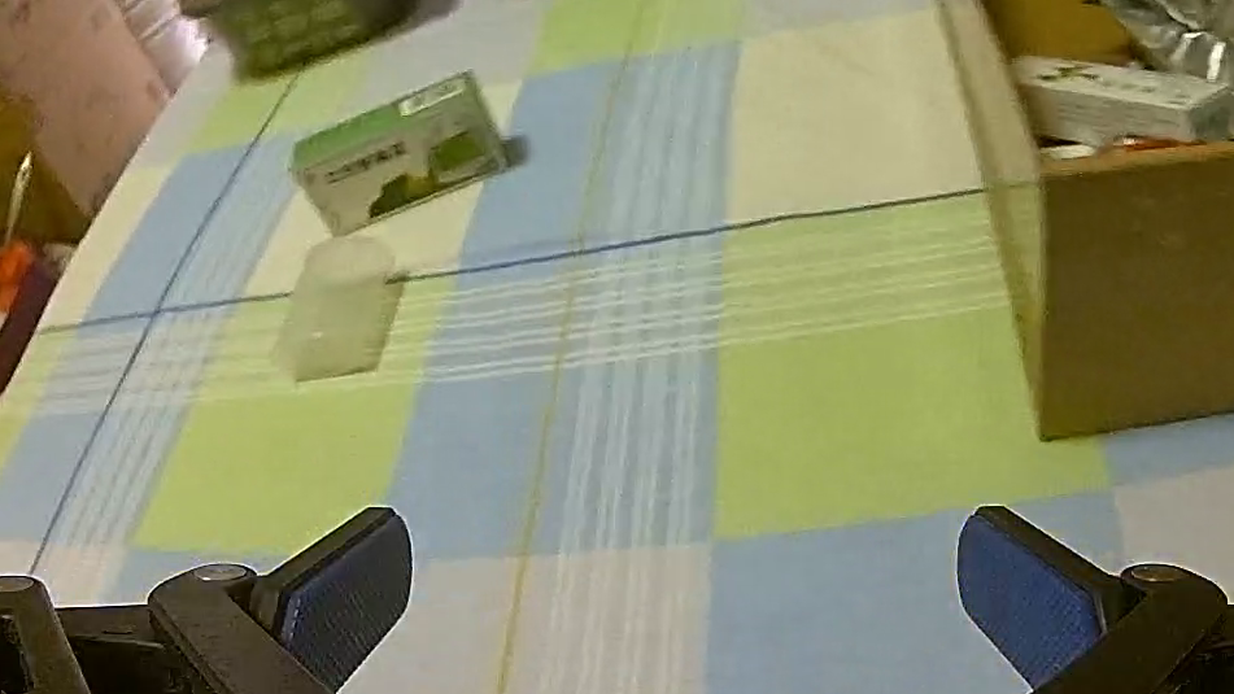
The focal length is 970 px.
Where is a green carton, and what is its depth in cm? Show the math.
Pixel: (392, 157)
Opposite edges: (377, 108), (416, 203)
Span in pixels = √((416 − 377)² + (203 − 108)²) = 103 px
Physical span ≈ 6.0 cm
Depth = focal length × physical span ÷ span in pixels = 970 × 6.0 ÷ 103 = 56.5 cm
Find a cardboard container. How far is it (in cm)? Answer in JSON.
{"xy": [1199, 280], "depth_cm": 28.0}
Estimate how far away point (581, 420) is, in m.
0.41
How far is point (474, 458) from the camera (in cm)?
41.4
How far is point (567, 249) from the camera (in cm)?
49.6
